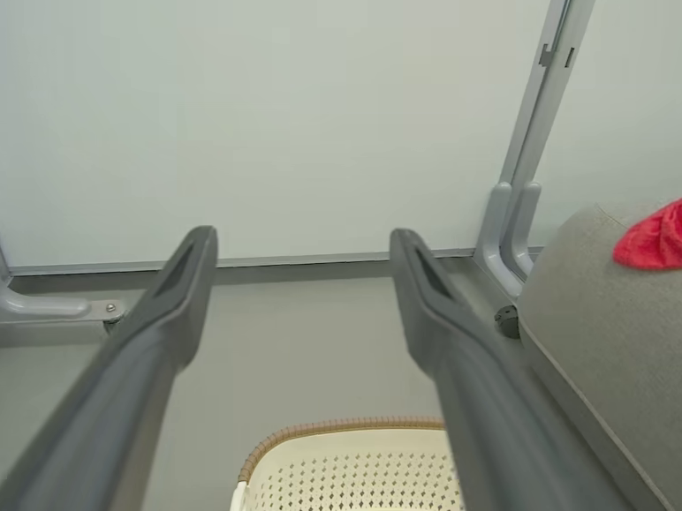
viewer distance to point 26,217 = 68.1cm.
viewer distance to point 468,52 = 72.1cm.
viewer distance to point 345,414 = 67.5cm.
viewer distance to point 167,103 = 63.9cm.
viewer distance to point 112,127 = 63.7cm.
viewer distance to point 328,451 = 49.5cm.
